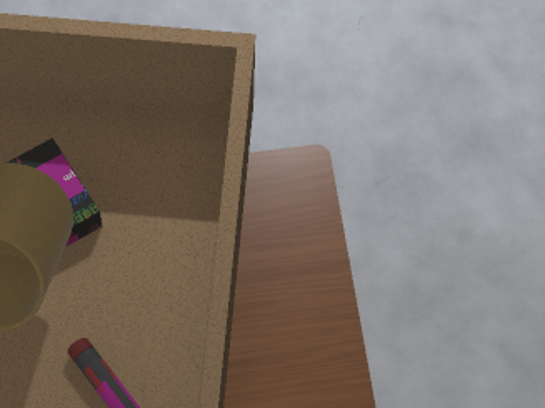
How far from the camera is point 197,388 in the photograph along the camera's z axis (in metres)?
1.434

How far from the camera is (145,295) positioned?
1465mm

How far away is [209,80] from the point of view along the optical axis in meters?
1.478

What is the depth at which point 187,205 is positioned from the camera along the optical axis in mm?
1498

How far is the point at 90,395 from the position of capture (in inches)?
56.27

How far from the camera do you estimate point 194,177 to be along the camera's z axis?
1.509 meters

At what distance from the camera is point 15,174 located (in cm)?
138.5

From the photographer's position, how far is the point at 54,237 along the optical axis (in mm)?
1364

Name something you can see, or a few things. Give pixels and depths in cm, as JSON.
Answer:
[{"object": "marker", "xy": [112, 392], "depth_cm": 141.1}]
